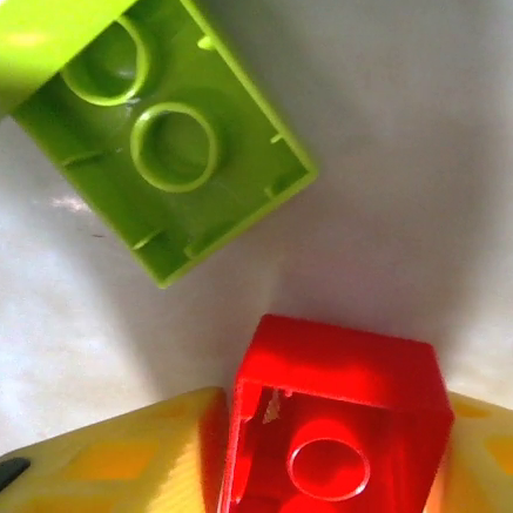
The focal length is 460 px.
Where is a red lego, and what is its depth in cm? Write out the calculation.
Position in the image: (343, 418)
Endpoints: (234, 412), (447, 438)
Span in pixels = sqrt((447 - 234)^2 + (438 - 412)^2) = 215 px
Actual span: about 3.2 cm
Depth = focal length * actual span / span in pixels = 460 * 3.2 / 215 = 6.8 cm
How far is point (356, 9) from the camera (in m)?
0.071
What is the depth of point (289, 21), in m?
0.073
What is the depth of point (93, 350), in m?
0.094
